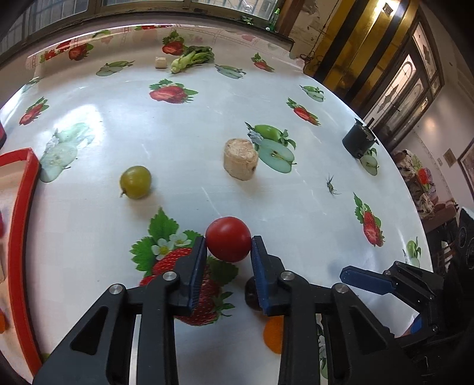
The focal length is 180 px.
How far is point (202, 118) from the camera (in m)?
0.22
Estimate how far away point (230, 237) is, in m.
0.11
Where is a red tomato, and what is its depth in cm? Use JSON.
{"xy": [227, 235], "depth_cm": 11.3}
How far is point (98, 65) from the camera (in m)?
0.26
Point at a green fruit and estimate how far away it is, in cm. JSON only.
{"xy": [135, 181], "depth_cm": 12.7}
